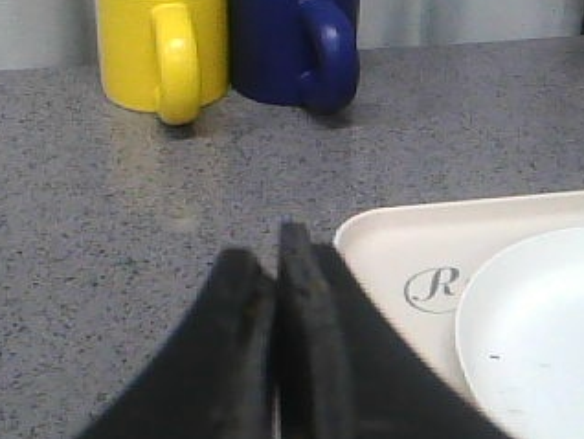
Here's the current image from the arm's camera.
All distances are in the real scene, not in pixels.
Measured point to point, the point at <529, 50> and the point at <276, 168> are 260 mm apart.
Comparing the point at <329, 157> and the point at <320, 395>, the smaller distance from the camera belongs to the point at <320, 395>.
In this photo, of the point at <276, 168> and the point at <17, 302>, the more distant one is the point at <276, 168>.
Between the point at <502, 17> and the point at <50, 243>, the one closer to the camera is the point at <50, 243>.
From where the picture was taken, the point at <529, 50> is about 675 mm away.
The estimated distance from the point at <50, 243> to the point at <329, 157> is 171 mm.
